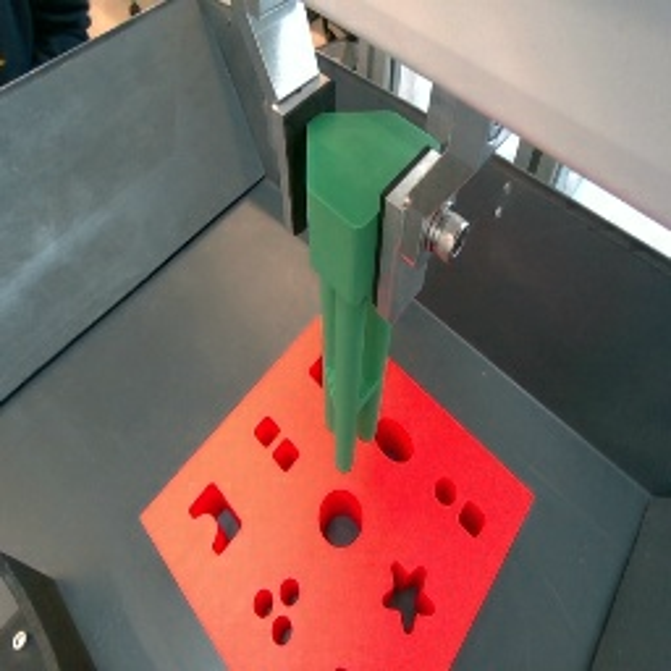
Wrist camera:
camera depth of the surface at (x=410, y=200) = 4 inches
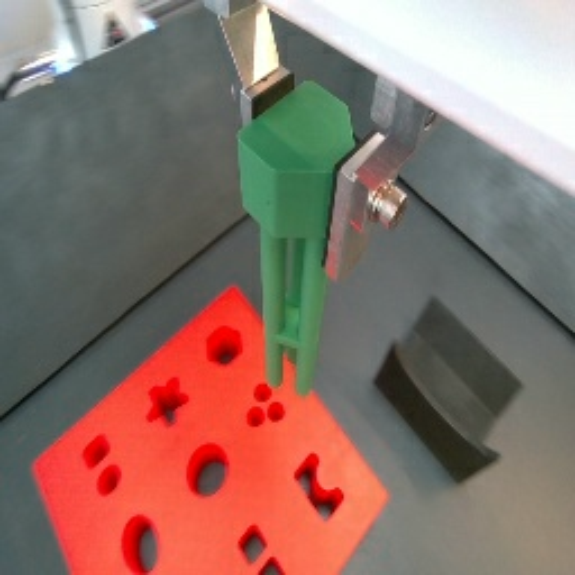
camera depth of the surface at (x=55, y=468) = 12 inches
